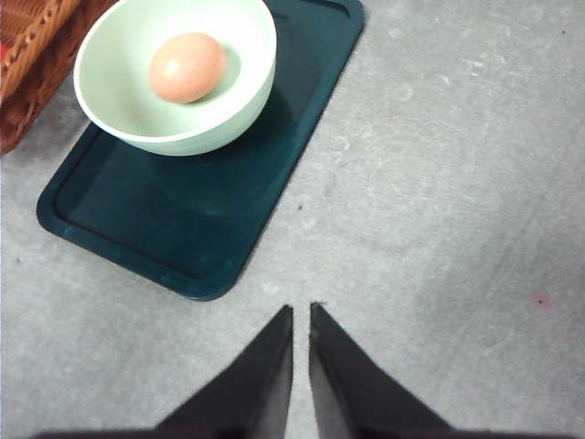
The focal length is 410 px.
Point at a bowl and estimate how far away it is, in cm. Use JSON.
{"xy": [116, 98], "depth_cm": 28.4}
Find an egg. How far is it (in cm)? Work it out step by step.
Position in the image: (187, 66)
Endpoints: (159, 95), (215, 39)
Span in the image = sqrt((215 - 159)^2 + (95 - 39)^2) = 79 px
Physical span: about 5.6 cm
Depth = focal length * physical span / span in the image = 410 * 5.6 / 79 = 29.1 cm
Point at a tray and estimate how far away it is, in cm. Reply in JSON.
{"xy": [177, 219], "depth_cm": 29.1}
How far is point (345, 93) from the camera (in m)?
0.316
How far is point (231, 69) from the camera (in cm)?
31.2
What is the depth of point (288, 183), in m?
0.296
